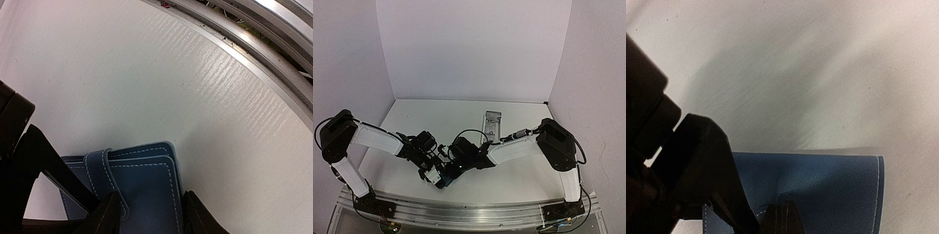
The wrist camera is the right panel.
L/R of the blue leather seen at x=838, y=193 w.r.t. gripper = right
